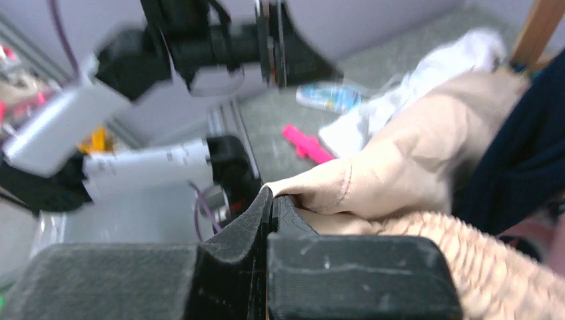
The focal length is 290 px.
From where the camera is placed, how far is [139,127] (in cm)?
77.6

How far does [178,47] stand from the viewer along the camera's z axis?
33.7 centimetres

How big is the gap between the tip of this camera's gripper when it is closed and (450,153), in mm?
181

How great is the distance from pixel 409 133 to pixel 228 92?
0.629 metres

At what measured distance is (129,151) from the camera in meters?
0.806

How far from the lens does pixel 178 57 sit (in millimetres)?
342

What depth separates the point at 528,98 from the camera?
16.1 cm

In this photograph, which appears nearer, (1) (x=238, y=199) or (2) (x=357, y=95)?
(1) (x=238, y=199)

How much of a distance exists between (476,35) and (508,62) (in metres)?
0.078

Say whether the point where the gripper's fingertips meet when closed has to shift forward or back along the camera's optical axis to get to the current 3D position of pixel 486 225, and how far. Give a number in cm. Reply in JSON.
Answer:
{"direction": "forward", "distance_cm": 10.5}

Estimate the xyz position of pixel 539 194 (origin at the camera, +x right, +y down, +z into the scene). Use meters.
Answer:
(0.163, 0.023, 0.186)

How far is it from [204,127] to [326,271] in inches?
31.61

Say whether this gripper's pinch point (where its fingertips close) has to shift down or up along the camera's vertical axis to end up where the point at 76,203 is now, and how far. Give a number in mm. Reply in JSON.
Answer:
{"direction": "down", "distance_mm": 50}

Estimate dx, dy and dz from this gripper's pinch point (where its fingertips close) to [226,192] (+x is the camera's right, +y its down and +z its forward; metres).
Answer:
(-0.113, 0.047, 0.416)

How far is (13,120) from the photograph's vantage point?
40.81 inches

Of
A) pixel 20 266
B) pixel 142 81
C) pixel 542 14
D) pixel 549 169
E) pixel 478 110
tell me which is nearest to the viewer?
pixel 549 169

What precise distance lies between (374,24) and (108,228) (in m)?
0.836

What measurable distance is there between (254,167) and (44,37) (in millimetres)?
482

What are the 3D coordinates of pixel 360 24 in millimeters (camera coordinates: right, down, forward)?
(190, -350, 750)

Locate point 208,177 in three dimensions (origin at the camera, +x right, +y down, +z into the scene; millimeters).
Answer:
(-141, 33, 515)

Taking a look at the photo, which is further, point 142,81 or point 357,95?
point 357,95

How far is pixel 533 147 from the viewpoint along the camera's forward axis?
0.166m

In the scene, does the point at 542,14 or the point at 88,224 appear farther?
the point at 88,224

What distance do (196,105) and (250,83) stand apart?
159 mm

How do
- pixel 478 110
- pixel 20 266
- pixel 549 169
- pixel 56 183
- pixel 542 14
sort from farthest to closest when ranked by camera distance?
pixel 20 266 → pixel 542 14 → pixel 56 183 → pixel 478 110 → pixel 549 169

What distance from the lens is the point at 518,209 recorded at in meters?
0.217

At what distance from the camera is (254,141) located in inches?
27.92
